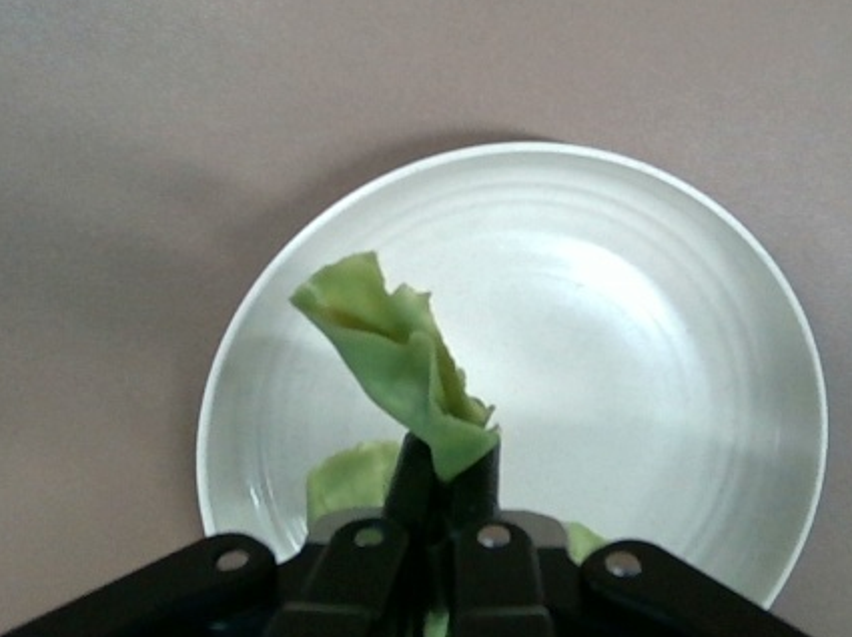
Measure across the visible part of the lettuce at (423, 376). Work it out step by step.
Real span ≈ 4.5 cm
Endpoints: (333, 265), (486, 453)
Span in pixels = sqrt((486 - 333)^2 + (453 - 265)^2) = 242 px
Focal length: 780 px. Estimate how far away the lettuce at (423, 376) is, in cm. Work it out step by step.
Depth = focal length * real span / span in pixels = 780 * 4.5 / 242 = 14.5 cm
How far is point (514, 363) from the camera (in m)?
0.254
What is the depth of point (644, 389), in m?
0.260
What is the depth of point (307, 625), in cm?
9.3
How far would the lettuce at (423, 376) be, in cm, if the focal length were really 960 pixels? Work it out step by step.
Depth = focal length * real span / span in pixels = 960 * 4.5 / 242 = 17.9 cm
